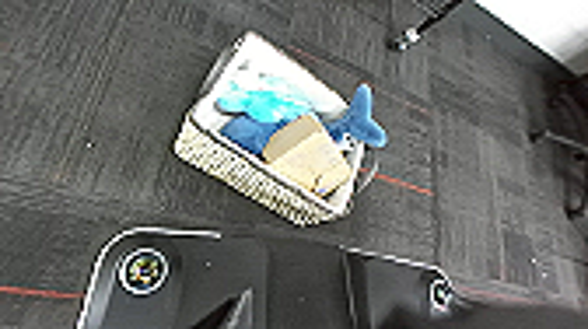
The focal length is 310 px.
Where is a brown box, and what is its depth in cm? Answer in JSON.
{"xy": [309, 155], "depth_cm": 65.7}
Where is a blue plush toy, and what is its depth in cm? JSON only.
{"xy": [358, 117], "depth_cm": 73.9}
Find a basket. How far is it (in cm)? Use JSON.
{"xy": [236, 173], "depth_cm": 68.1}
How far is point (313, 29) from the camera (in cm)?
103.8
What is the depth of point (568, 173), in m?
1.646
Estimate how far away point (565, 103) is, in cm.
179.3
